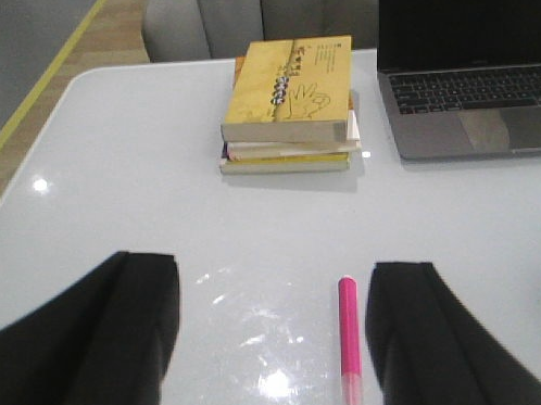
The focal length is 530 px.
the spot at pixel (483,110) vs the spot at pixel (310,258) closest ... the spot at pixel (310,258)
the spot at pixel (404,39) or the spot at pixel (135,219) nearer camera ... the spot at pixel (135,219)
nearer the camera, the spot at pixel (344,149) or the spot at pixel (465,61) ... the spot at pixel (344,149)
distance camera to the spot at pixel (7,328) ... 8.1 centimeters
